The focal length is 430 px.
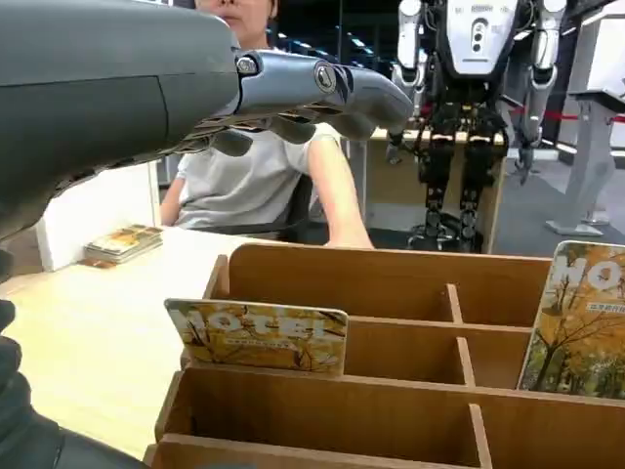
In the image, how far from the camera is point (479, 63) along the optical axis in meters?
2.08

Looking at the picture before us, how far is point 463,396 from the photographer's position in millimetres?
143

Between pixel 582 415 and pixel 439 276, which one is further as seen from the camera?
pixel 439 276

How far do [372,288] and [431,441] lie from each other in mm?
70

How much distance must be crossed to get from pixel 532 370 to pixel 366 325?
0.221 feet

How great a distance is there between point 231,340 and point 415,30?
8.179 ft

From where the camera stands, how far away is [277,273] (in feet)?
0.66

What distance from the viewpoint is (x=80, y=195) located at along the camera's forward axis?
21.77 inches

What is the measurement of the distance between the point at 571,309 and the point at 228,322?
4.89 inches

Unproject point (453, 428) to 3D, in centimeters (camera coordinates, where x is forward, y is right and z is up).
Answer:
(14.8, 4.9, -6.7)

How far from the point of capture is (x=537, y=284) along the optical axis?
189 millimetres

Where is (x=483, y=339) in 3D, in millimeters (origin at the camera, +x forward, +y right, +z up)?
(169, 67, -41)

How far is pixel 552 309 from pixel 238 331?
0.12 metres

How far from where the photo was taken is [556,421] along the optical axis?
14.1 cm

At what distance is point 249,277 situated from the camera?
20.4 centimetres

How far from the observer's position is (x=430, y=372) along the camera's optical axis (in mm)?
173

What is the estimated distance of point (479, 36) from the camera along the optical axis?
205.5 cm

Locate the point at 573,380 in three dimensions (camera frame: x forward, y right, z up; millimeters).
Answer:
(167, 102, -57)

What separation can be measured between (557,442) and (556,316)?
0.142ft
